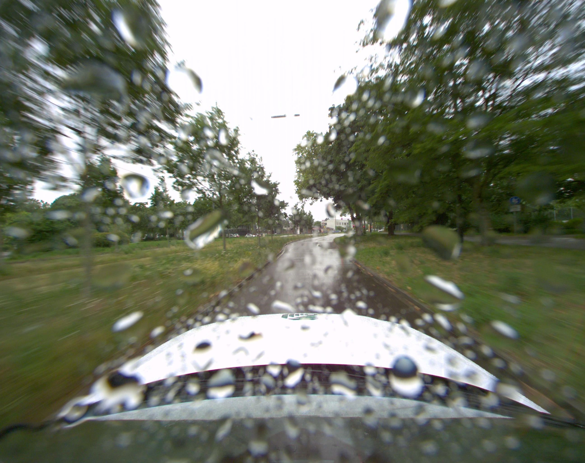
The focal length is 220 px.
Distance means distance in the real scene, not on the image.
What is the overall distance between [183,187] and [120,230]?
29534 millimetres

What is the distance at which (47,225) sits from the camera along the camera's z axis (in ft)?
68.1

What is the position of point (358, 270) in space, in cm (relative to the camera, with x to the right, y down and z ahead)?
(241, 153, 849)

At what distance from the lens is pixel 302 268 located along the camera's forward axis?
359 inches

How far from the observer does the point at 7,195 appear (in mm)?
10322

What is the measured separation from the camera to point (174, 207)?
22.3 metres

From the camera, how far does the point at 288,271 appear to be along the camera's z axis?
329 inches

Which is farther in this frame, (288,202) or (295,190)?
(295,190)

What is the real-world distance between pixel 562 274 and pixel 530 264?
1305 mm

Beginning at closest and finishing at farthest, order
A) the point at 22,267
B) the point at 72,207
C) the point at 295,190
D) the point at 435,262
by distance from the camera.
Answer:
1. the point at 435,262
2. the point at 22,267
3. the point at 295,190
4. the point at 72,207

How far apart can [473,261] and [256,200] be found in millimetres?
13880

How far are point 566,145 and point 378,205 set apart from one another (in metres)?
11.5

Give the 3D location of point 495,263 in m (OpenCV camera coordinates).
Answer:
(5.72, 0.95, 6.29)

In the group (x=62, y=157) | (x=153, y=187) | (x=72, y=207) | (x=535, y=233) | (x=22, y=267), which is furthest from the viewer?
(x=72, y=207)

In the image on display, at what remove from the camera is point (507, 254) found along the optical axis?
23.1ft

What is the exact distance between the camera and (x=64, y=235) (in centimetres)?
2238

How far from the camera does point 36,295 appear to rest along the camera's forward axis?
174 inches

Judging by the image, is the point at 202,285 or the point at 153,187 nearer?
the point at 202,285

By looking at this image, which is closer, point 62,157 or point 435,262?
point 62,157

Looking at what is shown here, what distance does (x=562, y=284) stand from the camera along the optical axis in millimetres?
4257

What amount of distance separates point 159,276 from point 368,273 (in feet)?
23.3

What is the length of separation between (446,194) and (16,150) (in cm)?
1199

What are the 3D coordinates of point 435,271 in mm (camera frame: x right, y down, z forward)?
(4020, 1189, 6358)
